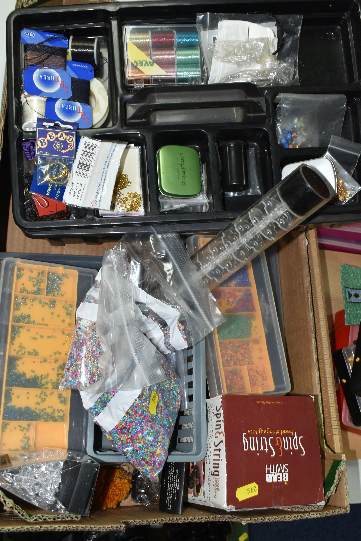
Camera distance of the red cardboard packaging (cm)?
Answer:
50.0
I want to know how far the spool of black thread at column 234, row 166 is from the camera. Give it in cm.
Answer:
57.1
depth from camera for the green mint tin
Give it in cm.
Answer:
56.9
